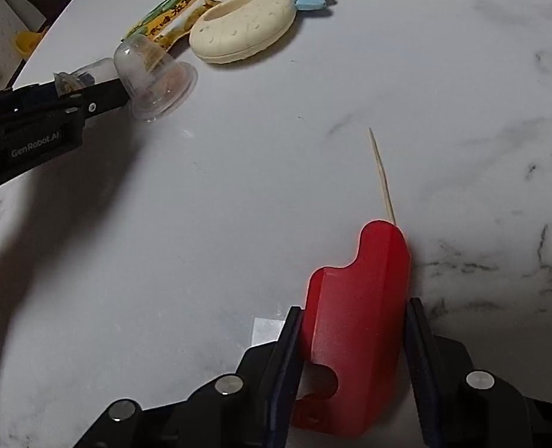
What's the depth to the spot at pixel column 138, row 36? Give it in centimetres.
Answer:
19.9
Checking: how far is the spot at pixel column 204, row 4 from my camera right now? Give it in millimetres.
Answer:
212
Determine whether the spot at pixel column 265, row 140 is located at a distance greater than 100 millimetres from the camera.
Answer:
Yep.
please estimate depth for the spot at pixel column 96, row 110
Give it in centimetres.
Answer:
19.0
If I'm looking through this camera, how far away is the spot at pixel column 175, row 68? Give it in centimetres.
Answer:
20.6
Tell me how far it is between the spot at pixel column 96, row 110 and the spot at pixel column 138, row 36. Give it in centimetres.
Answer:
5.4
